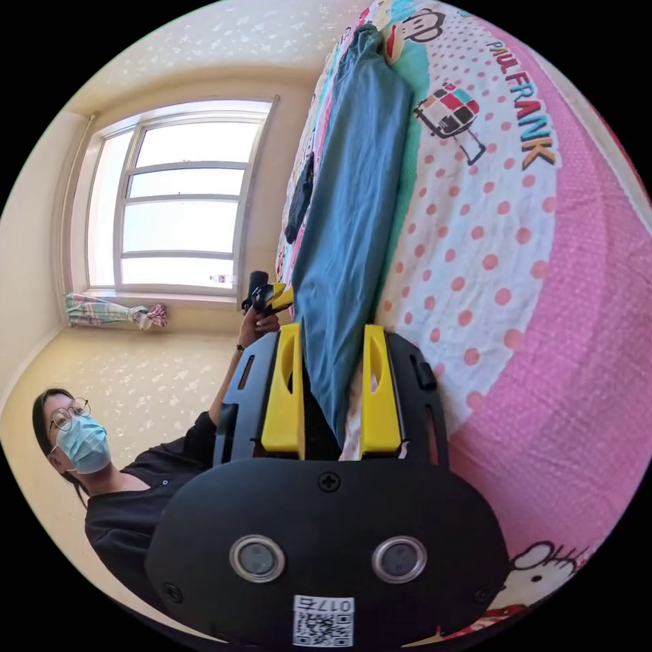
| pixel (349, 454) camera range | 162 mm. |
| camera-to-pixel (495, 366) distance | 59 mm. |
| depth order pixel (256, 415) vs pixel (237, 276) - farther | Pixel (237, 276). |
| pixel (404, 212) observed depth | 127 mm. |
